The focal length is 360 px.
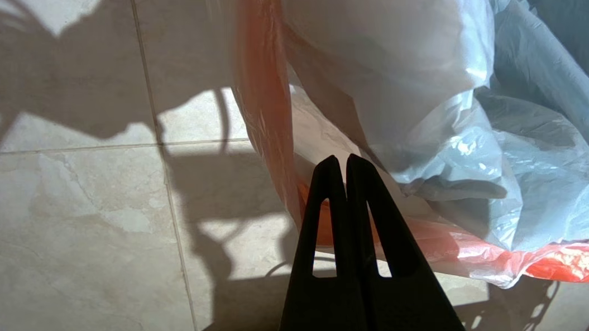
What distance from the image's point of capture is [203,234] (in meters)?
0.429

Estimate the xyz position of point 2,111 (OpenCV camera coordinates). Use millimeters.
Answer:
(-257, -47, 331)

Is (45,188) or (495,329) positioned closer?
(45,188)

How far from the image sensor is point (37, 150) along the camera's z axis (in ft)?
1.154

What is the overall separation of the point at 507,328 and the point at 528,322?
4.6 centimetres

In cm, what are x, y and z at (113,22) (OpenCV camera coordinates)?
(-15.1, -11.9, 31.4)

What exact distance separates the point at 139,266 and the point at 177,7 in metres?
0.293

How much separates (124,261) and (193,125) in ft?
0.626

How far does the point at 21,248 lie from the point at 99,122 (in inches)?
6.92

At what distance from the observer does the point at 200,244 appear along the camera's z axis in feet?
1.427

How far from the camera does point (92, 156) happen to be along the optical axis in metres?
0.363

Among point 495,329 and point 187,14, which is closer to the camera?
point 187,14

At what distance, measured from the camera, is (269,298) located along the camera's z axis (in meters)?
0.500

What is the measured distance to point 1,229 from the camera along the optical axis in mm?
382

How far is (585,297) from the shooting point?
0.665 meters

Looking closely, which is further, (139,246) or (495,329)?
(495,329)

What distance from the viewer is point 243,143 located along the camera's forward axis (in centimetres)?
38.5

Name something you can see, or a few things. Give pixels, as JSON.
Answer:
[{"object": "pink hem", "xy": [567, 260]}]
